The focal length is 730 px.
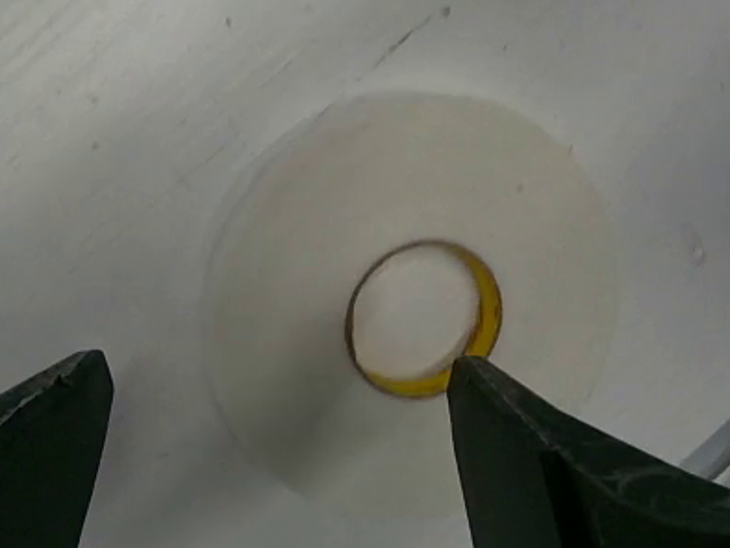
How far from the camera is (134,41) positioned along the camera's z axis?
158mm

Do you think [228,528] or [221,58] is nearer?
[221,58]

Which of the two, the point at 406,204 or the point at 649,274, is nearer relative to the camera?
the point at 406,204

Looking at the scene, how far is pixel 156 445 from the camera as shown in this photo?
18.0 centimetres

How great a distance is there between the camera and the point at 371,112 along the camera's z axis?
0.178 m

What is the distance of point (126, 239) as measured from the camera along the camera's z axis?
0.166 metres

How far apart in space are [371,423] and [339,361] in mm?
20

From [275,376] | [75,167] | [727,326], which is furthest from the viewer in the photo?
[727,326]

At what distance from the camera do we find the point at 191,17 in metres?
0.161

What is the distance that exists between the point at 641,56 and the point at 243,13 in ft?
0.346

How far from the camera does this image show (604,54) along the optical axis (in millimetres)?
194

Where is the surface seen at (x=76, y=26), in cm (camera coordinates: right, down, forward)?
(-6.3, -5.4, 15.4)

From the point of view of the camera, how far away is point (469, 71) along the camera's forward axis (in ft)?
0.604

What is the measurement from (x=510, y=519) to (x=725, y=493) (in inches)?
1.27

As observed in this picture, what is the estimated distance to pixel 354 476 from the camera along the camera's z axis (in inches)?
7.78

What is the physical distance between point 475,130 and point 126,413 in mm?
112

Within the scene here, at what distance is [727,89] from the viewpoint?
0.208 m

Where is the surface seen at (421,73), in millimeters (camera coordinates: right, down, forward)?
(13, -49, 180)

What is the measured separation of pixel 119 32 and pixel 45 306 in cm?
6.5

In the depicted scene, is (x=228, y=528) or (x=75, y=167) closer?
(x=75, y=167)

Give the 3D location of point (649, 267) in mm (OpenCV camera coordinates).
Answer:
(80, -2, 213)

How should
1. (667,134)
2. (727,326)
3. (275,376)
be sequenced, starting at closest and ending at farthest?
(275,376)
(667,134)
(727,326)

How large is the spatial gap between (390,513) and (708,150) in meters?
0.135
